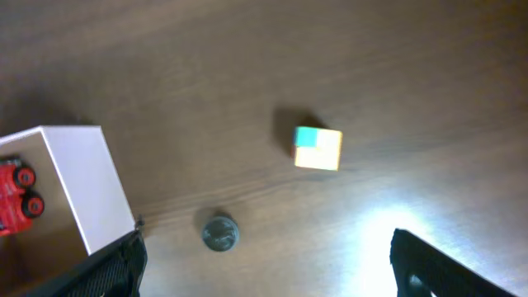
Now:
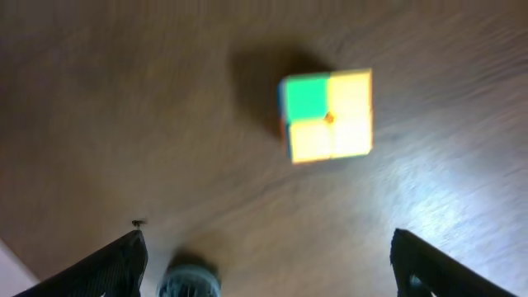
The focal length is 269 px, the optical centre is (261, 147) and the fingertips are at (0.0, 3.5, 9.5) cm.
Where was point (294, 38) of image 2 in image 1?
[308, 107]
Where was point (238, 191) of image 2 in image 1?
[260, 181]
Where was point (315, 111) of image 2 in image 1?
[311, 144]
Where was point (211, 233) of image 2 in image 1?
[239, 203]
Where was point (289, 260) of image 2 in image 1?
[281, 230]
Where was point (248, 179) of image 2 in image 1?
[268, 175]
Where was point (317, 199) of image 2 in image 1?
[305, 195]
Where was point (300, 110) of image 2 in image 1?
[303, 142]
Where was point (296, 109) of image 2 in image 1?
[302, 141]
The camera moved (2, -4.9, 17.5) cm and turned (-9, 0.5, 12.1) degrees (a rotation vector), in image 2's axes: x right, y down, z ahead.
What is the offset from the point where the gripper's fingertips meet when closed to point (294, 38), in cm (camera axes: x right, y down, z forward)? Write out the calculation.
In image 1: (308, 107)
Lens distortion: small
Corrected for the turn = (308, 107) rotated by (9, -0.5, -12.1) degrees = (293, 54)
Parallax in y = 54 - 38 = 16 px
Pixels from centre = 54 - 147 = -93 px
Depth = (focal length * move down - pixels from centre * move ahead) / parallax = (269 * (-4.9) - (-93) * 17.5) / 16 = (-1318.1 - (-1627.5)) / 16 = 309.4 / 16 = 19.3 cm
Right of the camera = (x - centre x) * depth / focal length = (294 - 261) * 19.3 / 269 = 2.4 cm
Down from the camera = (y - centre y) * depth / focal length = (38 - 147) * 19.3 / 269 = -7.8 cm
From the fingertips = (right, down, depth) - fingertips = (2.4, -7.8, 19.3) - (0.0, 3.5, 9.5) = (2.4, -11.3, 9.8) cm
Between the fingers? no
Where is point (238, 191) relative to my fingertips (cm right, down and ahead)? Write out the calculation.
In image 1: (260, 181)
Lens distortion: small
Corrected for the turn = (260, 181) rotated by (9, -0.5, -12.1) degrees = (260, 139)
Parallax in y = 139 - 191 = -52 px
Pixels from centre = 139 - 147 = -8 px
Depth = (focal length * move down - pixels from centre * move ahead) / parallax = (269 * (-4.9) - (-8) * 17.5) / (-52) = (-1318.1 - (-140)) / (-52) = -1178.1 / (-52) = 22.7 cm
Right of the camera = (x - centre x) * depth / focal length = (238 - 261) * 22.7 / 269 = -1.9 cm
Down from the camera = (y - centre y) * depth / focal length = (191 - 147) * 22.7 / 269 = 3.7 cm
From the fingertips = (right, down, depth) - fingertips = (-1.9, 3.7, 22.7) - (0.0, 3.5, 9.5) = (-1.9, 0.2, 13.2) cm
Between the fingers? no
